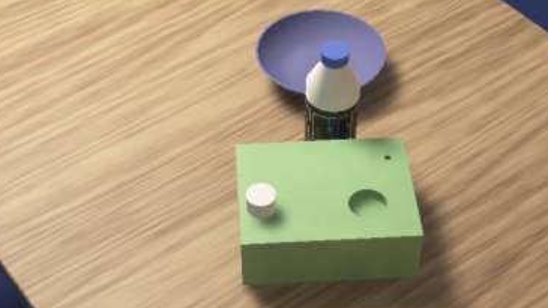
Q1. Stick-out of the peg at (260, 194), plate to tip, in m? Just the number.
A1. 0.019

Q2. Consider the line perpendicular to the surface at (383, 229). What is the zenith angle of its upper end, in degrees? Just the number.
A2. 1

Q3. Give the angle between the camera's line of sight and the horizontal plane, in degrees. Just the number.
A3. 46

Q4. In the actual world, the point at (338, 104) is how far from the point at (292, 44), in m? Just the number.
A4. 0.230

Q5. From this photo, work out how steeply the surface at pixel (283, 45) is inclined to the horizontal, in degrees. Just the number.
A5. 35

